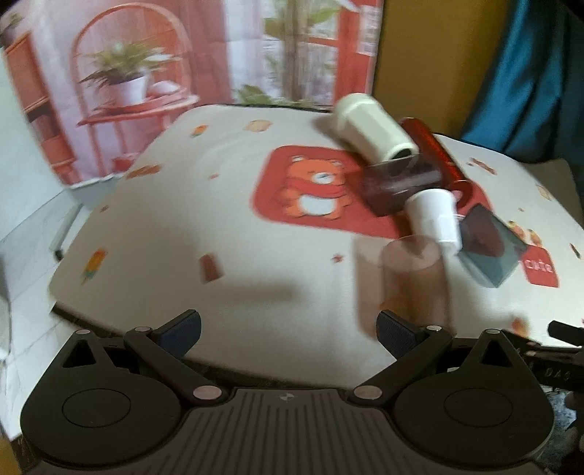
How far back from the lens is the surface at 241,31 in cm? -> Around 53.1 centimetres
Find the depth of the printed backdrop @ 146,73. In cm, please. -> Around 59.2 centimetres
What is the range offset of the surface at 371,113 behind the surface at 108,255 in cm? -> Around 7.1 centimetres
